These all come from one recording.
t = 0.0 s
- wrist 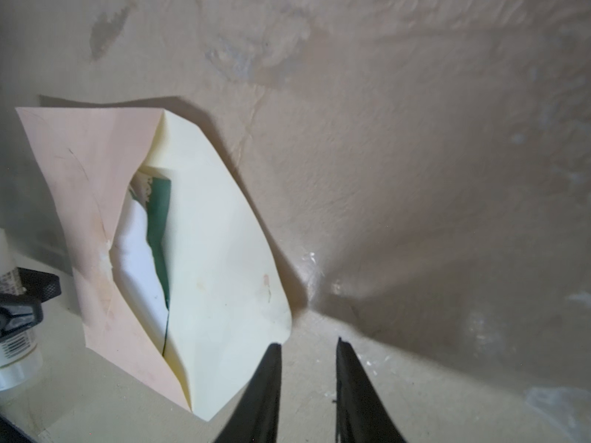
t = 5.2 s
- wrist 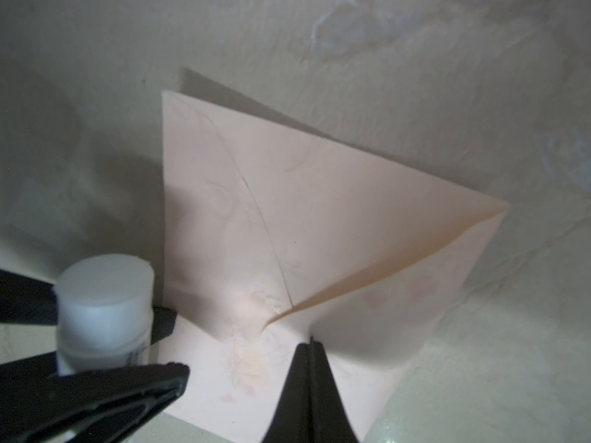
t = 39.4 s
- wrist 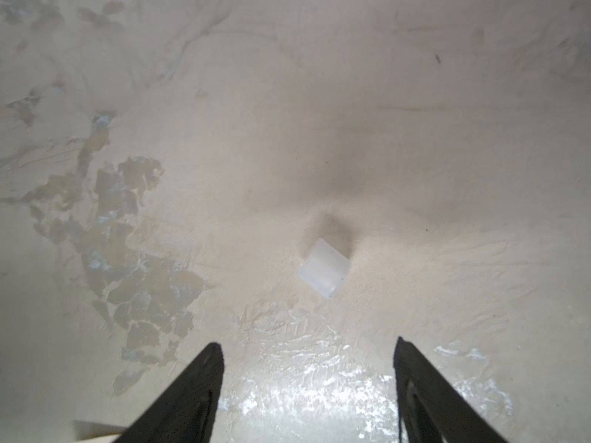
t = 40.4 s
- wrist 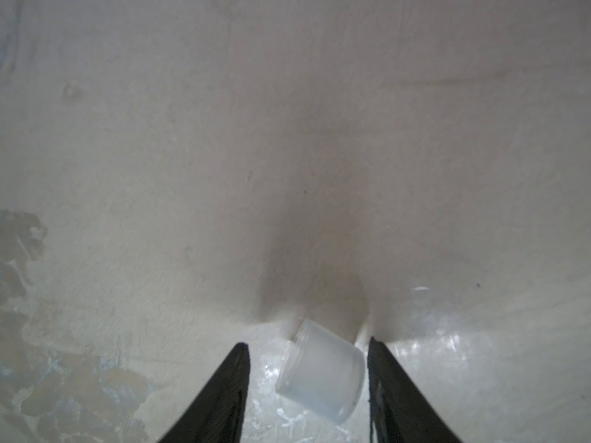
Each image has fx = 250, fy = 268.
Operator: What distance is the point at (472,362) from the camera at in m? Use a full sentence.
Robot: The depth of the point at (472,362) is 0.097 m.
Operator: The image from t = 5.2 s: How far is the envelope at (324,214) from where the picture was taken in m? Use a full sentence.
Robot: The image puts the envelope at (324,214) at a depth of 0.090 m.
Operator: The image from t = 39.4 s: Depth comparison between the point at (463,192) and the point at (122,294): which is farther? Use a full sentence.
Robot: Between the point at (463,192) and the point at (122,294), the greater distance from the camera belongs to the point at (122,294).
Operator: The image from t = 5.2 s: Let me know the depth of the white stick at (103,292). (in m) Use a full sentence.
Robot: From where the picture was taken, the white stick at (103,292) is about 0.078 m away.
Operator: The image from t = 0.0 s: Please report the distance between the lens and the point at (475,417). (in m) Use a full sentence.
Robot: The image puts the point at (475,417) at a depth of 0.093 m.
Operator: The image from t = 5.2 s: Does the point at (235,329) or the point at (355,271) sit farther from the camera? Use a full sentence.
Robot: Of the point at (235,329) and the point at (355,271), the one with the larger depth is the point at (235,329).
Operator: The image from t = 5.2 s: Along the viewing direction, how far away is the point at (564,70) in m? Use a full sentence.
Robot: The camera is separated from the point at (564,70) by 0.065 m.
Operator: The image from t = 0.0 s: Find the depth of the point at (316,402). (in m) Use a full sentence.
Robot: The image puts the point at (316,402) at a depth of 0.124 m.
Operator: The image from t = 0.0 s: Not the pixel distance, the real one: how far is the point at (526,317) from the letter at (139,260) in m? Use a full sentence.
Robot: distance from the point at (526,317) to the letter at (139,260) is roughly 0.180 m
